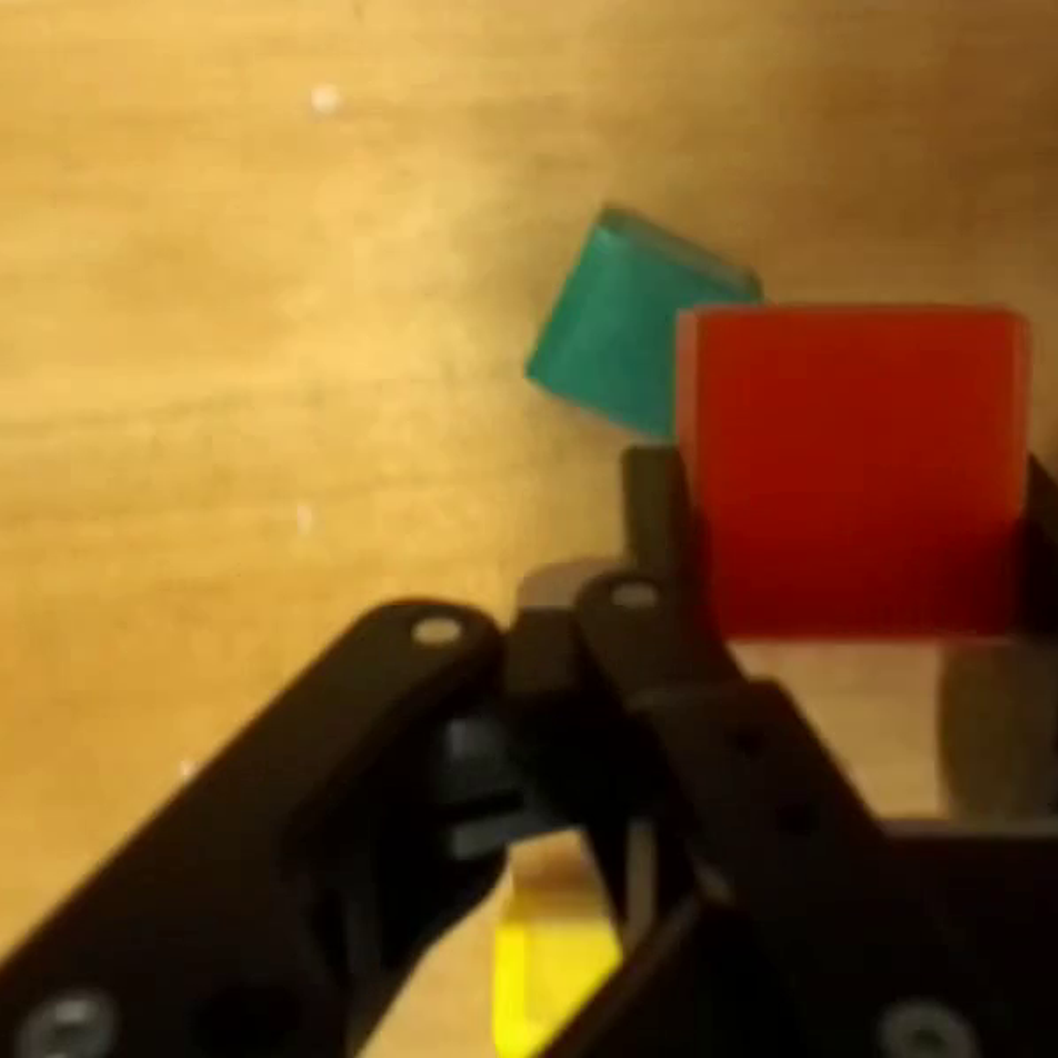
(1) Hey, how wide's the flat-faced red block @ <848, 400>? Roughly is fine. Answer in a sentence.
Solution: The real width of the flat-faced red block @ <848, 400> is roughly 4 cm.
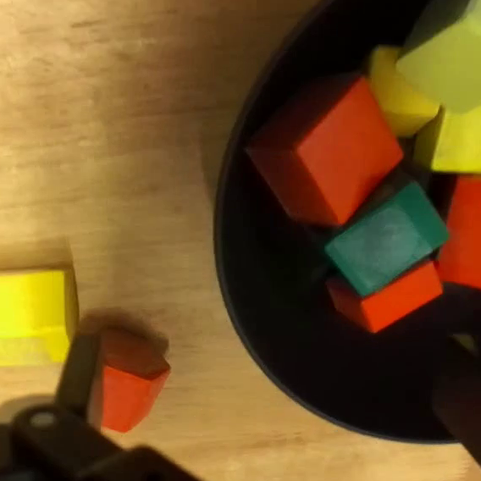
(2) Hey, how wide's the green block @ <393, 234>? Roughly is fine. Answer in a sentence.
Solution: The real width of the green block @ <393, 234> is roughly 4 cm.
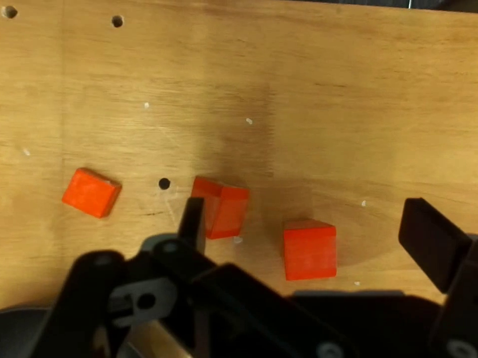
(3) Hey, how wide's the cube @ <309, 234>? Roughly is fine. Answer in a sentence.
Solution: The real width of the cube @ <309, 234> is roughly 4 cm.
